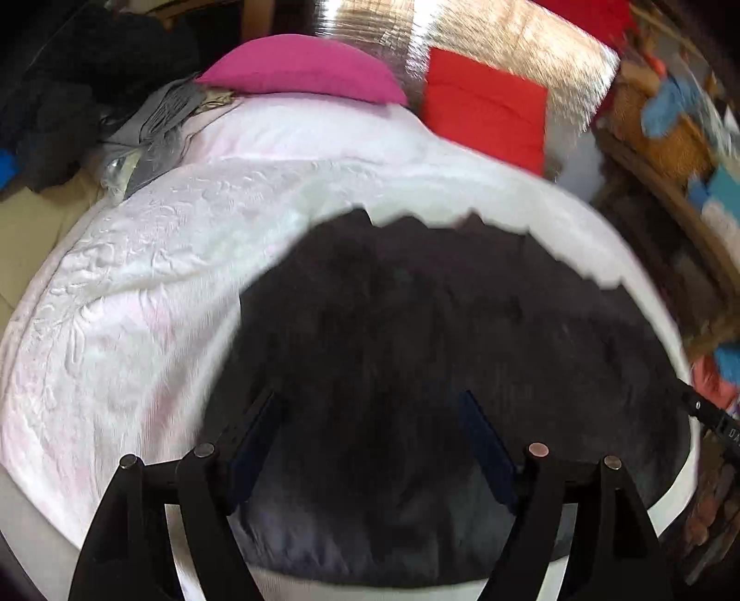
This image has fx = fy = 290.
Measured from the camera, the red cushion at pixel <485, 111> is 59cm away.
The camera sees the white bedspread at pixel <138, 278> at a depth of 23cm.
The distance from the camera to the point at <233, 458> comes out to 7cm.
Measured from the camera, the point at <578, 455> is 14cm away.
